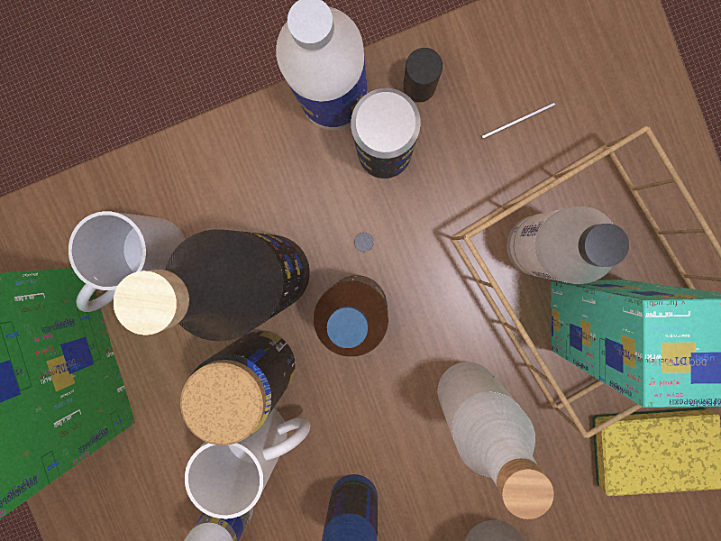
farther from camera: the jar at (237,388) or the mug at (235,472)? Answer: the mug
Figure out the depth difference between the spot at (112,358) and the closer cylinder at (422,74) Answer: 76 mm
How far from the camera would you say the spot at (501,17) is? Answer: 538 mm
